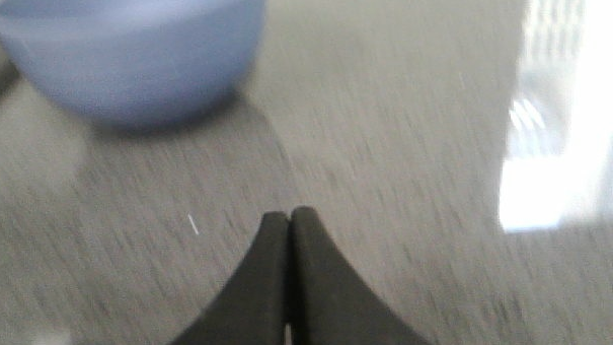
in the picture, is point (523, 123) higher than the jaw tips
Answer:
yes
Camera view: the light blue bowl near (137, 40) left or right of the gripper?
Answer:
left
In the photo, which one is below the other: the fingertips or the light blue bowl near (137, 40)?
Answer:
the fingertips
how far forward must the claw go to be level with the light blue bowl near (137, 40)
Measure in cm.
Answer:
11.4
